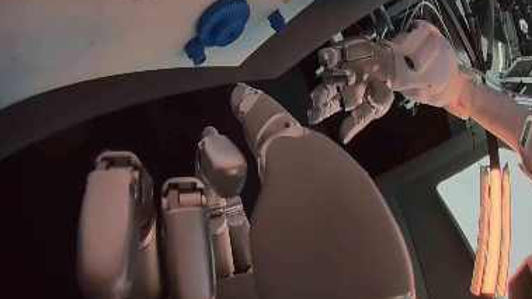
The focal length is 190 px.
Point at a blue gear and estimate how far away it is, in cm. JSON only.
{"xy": [223, 21], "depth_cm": 16.7}
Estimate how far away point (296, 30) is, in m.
0.364
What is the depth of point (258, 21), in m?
0.238
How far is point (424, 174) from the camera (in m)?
2.105
